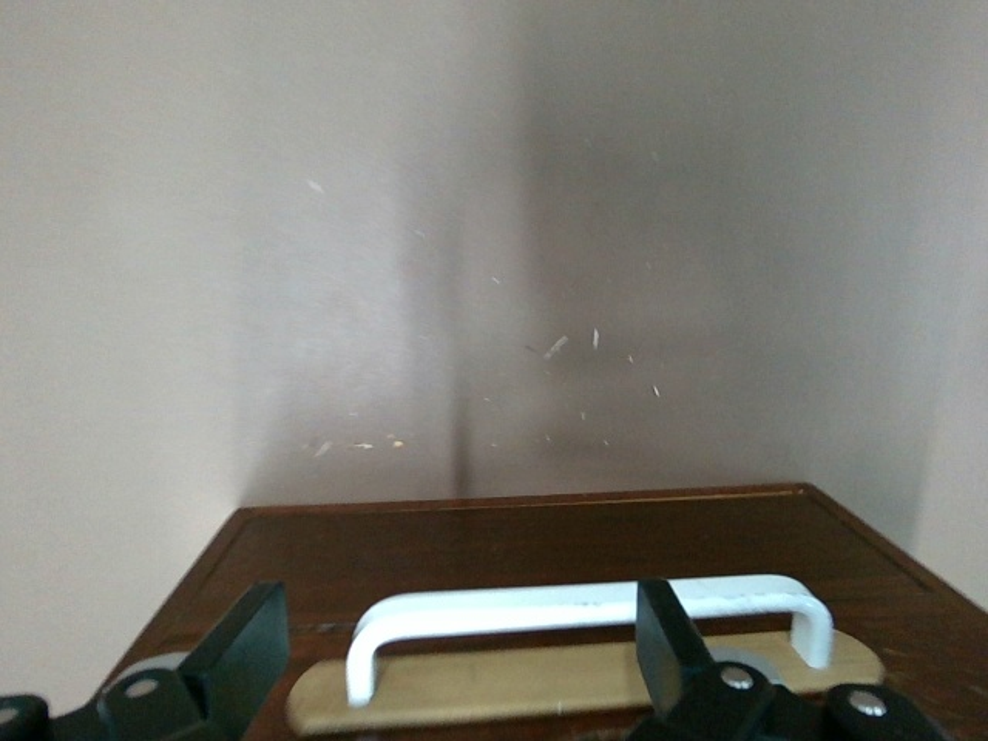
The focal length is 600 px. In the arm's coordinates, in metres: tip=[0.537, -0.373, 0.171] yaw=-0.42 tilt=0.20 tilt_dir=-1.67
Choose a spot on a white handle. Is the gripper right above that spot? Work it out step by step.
White handle: pixel (575, 605)
Where the gripper would land: (459, 400)
Gap right in the picture ≈ 0.036 m
Gap up in the picture ≈ -0.021 m
Picture right, in the arm's axes = (cos(yaw), sin(yaw)) = (cos(-0.42), sin(-0.42)) = (0.913, -0.408)
Picture up, in the arm's axes = (-sin(yaw), cos(yaw)) = (0.408, 0.913)
Move = gap right * picture right + gap up * picture up = 0.036 * (0.913, -0.408) + (-0.021) * (0.408, 0.913) = (0.024, -0.034) m
Target = tip + move = (0.537, -0.373) + (0.024, -0.034) = (0.561, -0.407) m
Length of the move = sqrt(0.024^2 + (-0.034)^2) = 0.042 m
Lined up (within 0.02 m)? 0.042 >= 0.02, so no
